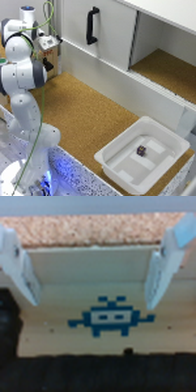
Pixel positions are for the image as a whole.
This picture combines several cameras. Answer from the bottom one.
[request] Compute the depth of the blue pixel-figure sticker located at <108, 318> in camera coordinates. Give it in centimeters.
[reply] approx. 26.3 centimeters
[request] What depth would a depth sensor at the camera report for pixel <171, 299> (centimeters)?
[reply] approx. 23.8 centimeters
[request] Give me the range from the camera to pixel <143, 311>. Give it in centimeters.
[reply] approx. 25.3 centimeters
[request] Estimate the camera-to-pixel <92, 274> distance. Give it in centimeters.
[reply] approx. 19.7 centimeters
